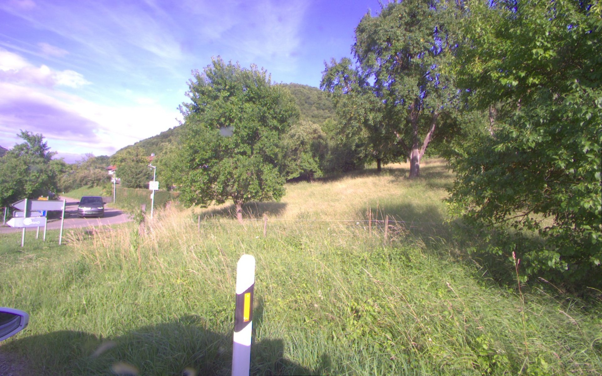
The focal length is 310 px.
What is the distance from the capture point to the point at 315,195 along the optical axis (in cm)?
2684

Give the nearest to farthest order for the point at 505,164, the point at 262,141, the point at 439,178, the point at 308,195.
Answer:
the point at 505,164 < the point at 262,141 < the point at 439,178 < the point at 308,195

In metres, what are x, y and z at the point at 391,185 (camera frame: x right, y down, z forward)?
(6.72, -0.59, 23.03)

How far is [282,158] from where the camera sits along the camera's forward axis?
53.5 ft

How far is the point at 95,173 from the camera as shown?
6334 cm

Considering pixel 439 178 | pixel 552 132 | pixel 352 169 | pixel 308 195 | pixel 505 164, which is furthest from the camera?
pixel 352 169

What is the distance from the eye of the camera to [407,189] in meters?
19.4

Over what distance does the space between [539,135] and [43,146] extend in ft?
102

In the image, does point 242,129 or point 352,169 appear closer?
point 242,129

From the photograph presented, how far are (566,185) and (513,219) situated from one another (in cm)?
89

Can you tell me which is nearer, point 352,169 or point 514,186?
point 514,186

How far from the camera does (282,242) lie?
782cm

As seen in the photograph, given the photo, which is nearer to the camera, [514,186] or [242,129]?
[514,186]

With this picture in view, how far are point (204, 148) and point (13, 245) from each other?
6.63 metres

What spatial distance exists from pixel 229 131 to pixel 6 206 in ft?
57.7

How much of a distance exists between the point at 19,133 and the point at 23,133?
0.80ft

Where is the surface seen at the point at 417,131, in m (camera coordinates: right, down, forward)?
(10.08, -5.21, 26.76)

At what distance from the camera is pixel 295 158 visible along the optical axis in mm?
38418

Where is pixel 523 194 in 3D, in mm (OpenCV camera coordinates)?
(3090, 10, 4280)

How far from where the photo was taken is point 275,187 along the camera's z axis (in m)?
13.7

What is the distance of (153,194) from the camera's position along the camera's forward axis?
106 ft

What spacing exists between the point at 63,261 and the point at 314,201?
16.1 meters

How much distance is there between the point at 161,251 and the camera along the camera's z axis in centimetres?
766
